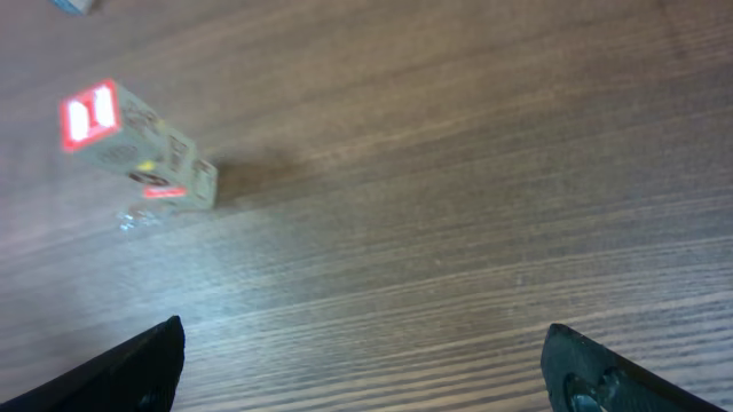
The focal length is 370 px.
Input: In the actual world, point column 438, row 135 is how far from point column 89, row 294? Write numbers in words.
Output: two hundred fifty-nine millimetres
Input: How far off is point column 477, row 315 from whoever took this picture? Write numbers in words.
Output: two hundred one millimetres
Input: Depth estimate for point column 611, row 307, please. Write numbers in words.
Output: one hundred eighty-nine millimetres
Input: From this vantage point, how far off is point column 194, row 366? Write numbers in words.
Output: two hundred twenty-four millimetres
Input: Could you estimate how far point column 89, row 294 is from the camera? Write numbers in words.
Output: two hundred fifty-three millimetres
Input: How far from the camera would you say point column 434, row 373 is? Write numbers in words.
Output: one hundred ninety-seven millimetres
